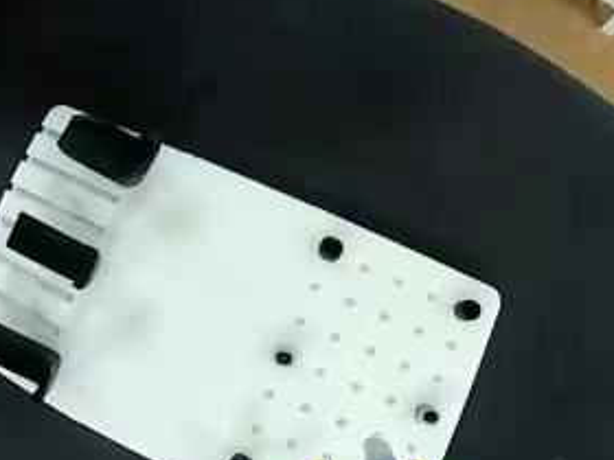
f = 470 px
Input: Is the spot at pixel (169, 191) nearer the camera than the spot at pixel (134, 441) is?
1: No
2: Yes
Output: 1
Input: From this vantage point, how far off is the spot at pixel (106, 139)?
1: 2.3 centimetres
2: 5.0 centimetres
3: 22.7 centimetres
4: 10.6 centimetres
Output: 3
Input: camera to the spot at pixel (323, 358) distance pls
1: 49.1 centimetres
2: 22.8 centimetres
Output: 2
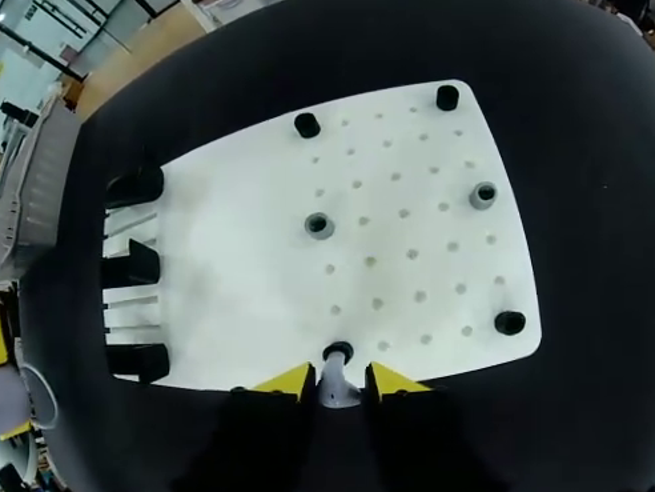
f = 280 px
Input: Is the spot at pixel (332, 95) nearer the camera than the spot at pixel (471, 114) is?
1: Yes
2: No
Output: 2
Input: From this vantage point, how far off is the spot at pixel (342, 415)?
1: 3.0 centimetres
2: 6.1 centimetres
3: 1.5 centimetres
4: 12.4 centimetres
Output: 4
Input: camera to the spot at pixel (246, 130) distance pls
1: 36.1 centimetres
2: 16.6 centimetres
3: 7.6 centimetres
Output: 2
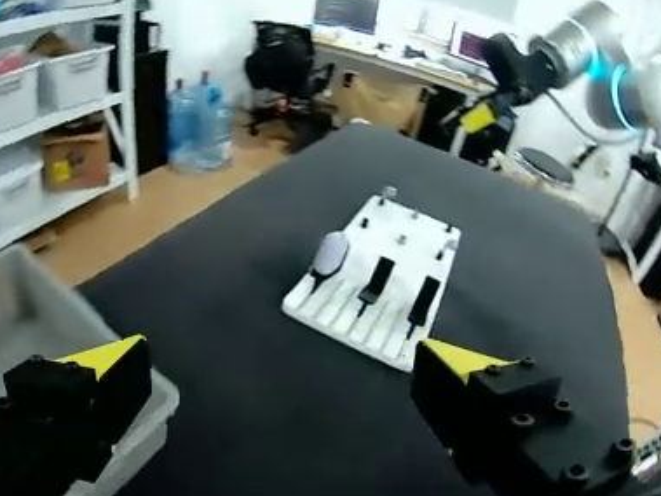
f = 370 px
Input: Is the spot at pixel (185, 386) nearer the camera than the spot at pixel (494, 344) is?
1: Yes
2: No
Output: 1
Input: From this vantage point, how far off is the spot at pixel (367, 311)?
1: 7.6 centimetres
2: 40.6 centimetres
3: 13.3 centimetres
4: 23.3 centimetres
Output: 2
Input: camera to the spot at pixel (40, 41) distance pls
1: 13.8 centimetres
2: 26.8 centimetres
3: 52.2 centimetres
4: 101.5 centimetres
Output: 4
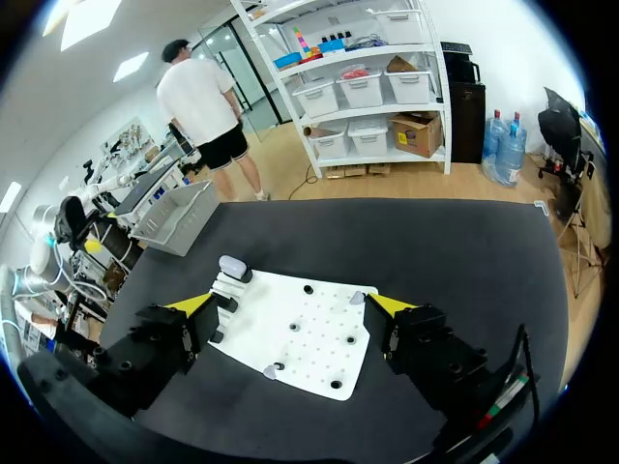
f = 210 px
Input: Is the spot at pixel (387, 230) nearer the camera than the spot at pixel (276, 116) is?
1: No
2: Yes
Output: 2
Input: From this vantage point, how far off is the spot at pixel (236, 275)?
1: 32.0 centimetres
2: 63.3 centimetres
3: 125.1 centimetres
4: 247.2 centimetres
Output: 1
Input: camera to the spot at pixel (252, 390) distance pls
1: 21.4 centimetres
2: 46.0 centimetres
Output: 1
